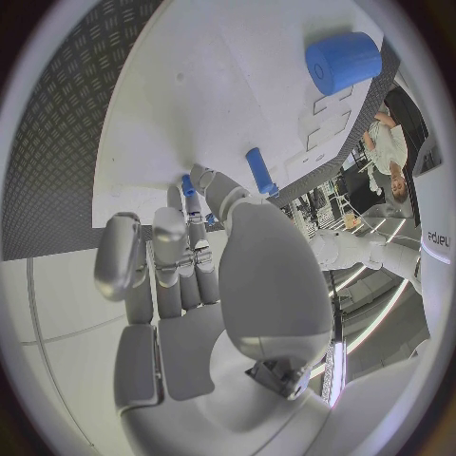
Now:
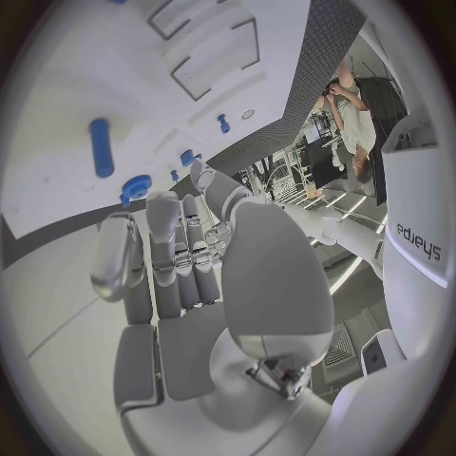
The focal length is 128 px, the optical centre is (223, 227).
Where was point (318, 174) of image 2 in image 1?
[356, 201]
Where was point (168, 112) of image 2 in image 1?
[280, 154]
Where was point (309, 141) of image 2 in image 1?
[345, 167]
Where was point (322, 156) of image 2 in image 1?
[359, 182]
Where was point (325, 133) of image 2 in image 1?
[360, 157]
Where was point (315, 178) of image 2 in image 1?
[354, 206]
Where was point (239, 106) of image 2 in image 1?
[317, 153]
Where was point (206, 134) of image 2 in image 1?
[290, 172]
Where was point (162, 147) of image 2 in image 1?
hidden
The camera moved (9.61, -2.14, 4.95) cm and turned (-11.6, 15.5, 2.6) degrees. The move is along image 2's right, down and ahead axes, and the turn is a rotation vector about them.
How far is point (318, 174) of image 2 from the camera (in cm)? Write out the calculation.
Match in image 1: (356, 201)
Lens distortion: too large to triangulate
Depth ≈ 232.3 cm
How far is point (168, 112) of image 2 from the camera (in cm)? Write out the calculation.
Match in image 1: (280, 154)
Lens distortion: too large to triangulate
Depth ≈ 11.3 cm
